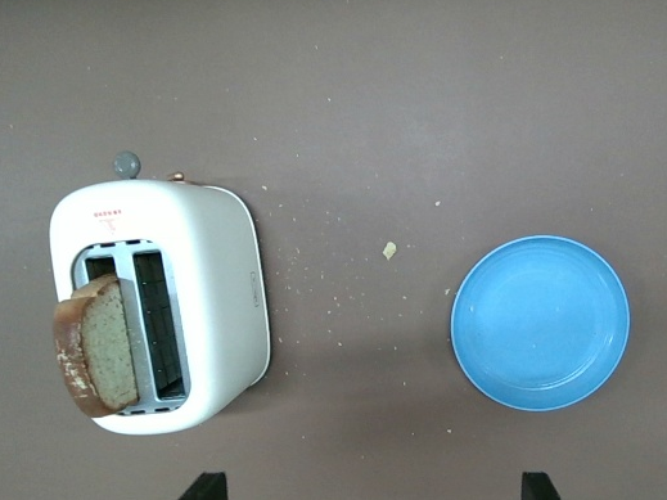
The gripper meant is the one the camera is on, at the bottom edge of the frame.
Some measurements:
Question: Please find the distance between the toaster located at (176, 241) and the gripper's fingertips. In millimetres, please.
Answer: 325 millimetres

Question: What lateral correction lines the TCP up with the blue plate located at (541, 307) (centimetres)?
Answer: right: 16.2 centimetres

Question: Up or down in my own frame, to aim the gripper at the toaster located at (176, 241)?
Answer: up

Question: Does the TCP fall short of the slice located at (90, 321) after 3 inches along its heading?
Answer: yes

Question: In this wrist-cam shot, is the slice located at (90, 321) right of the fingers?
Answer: no

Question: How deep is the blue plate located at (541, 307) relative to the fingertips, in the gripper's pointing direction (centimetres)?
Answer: 40.6 centimetres

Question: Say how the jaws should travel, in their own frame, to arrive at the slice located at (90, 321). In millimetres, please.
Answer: left: 231 millimetres / up: 23 millimetres / forward: 214 millimetres

